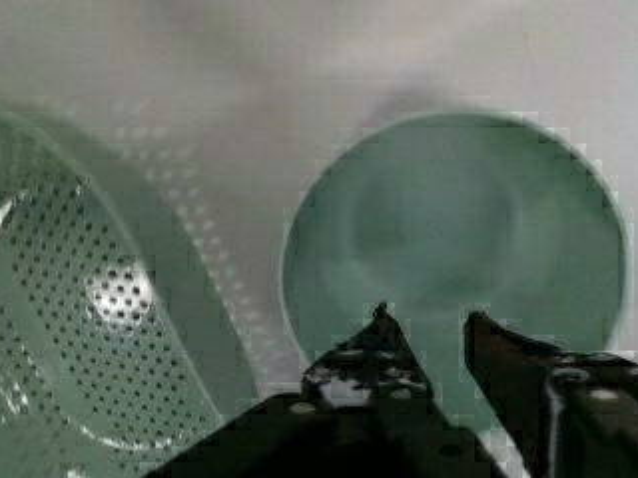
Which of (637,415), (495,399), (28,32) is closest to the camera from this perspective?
(637,415)

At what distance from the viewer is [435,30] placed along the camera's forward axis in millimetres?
311

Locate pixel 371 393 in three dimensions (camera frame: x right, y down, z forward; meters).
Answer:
(0.010, 0.028, 0.113)

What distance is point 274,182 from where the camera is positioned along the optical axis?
314 millimetres

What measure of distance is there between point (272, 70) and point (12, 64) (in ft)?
0.411

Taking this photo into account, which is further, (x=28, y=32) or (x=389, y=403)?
(x=28, y=32)

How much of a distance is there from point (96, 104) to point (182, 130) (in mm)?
44

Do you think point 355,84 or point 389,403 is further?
point 355,84

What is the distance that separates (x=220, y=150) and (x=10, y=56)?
109mm

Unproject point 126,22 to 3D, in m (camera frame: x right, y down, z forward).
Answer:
(-0.094, -0.106, 0.300)

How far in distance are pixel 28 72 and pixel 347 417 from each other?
267mm

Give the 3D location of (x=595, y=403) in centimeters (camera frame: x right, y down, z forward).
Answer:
(5.1, 3.0, 11.4)

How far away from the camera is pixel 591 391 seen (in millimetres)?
118

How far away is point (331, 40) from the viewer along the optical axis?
31.2cm

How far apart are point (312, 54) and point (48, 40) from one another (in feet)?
0.422

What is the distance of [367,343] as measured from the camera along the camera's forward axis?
14.0 centimetres

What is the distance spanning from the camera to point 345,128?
1.034ft

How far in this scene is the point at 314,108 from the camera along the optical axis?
12.33 inches

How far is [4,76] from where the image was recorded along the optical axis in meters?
0.299

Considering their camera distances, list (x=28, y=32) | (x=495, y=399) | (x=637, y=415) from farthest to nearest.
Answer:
1. (x=28, y=32)
2. (x=495, y=399)
3. (x=637, y=415)

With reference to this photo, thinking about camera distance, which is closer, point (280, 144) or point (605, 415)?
point (605, 415)

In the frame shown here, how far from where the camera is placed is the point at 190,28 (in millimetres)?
304

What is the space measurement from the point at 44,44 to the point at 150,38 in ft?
0.167
